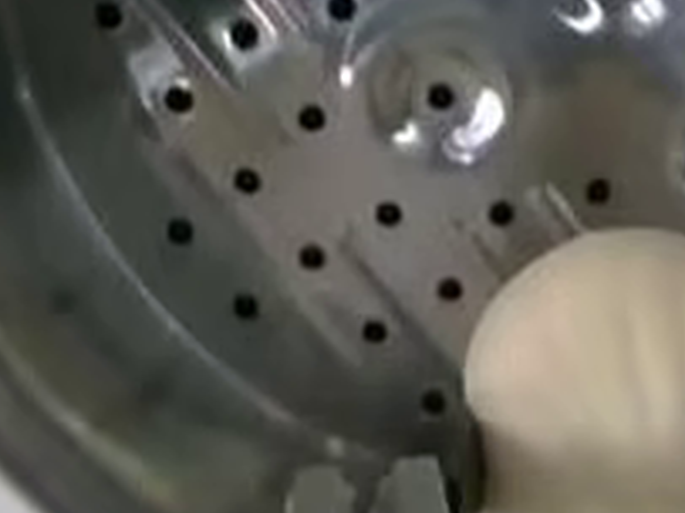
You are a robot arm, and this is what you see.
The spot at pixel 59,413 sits 0.250 m from the camera.
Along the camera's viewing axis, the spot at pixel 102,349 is 0.278 m out.
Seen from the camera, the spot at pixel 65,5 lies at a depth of 0.273 m.
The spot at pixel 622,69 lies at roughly 0.259 m from the camera.
